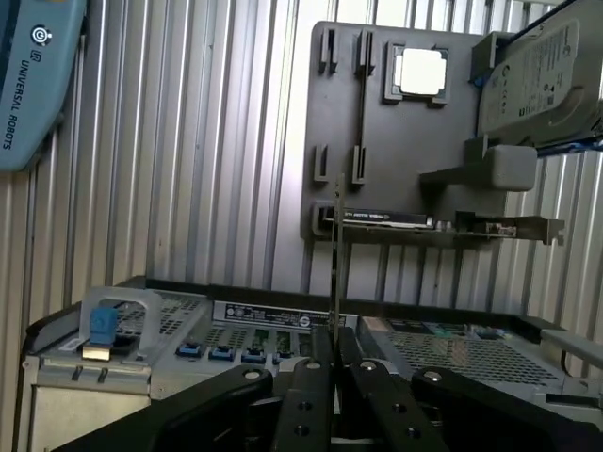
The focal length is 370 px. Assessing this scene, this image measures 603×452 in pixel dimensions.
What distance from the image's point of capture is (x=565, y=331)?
33.5 centimetres

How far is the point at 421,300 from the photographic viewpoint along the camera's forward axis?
393 millimetres

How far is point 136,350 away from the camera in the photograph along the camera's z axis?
23.1 cm

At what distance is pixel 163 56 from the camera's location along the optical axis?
1.189ft

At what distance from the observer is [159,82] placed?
36.3cm

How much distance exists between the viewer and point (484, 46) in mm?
345

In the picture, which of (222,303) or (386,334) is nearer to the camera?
(386,334)

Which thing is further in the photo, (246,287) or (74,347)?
(246,287)

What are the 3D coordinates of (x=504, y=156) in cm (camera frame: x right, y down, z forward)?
(13.1, -4.7, 23.7)

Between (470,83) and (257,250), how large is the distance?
10.75 inches

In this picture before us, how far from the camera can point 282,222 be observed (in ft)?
1.24

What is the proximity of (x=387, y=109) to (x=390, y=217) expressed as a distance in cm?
12.8

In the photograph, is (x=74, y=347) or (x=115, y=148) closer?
(x=74, y=347)

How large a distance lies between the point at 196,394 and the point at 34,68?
1.155 feet

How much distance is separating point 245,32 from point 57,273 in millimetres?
305

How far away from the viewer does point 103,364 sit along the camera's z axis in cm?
21.3

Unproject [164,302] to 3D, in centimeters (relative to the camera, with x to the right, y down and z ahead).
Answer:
(-12.4, 6.6, 33.6)
